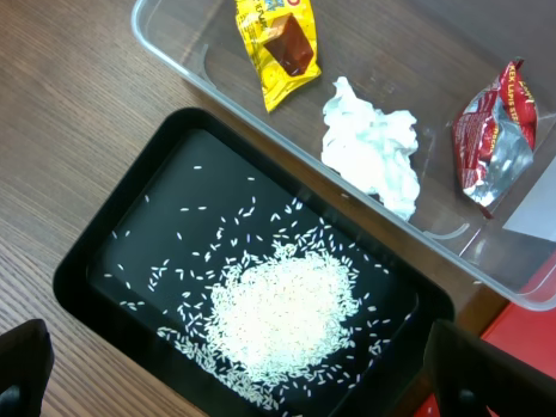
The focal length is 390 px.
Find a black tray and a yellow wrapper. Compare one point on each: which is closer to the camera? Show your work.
Black tray: pixel (128, 241), depth ≈ 33.4 cm
Yellow wrapper: pixel (274, 11), depth ≈ 27.2 cm
Depths: 27.2 < 33.4
Closer to the camera: yellow wrapper
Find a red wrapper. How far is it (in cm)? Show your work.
Position in the image: (495, 124)
Edge pixels: (467, 105), (531, 160)
Size in the image = √((531 - 467)² + (160 - 105)²) = 84 px
Actual size ≈ 6.2 cm
Distance from the camera = focal length × actual size / size in the image = 390 × 6.2 / 84 = 28.8 cm
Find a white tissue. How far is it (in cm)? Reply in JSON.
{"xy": [370, 138], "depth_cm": 29.6}
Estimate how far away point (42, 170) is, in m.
0.34
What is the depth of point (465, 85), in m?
0.33
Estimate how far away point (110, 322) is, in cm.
33.1
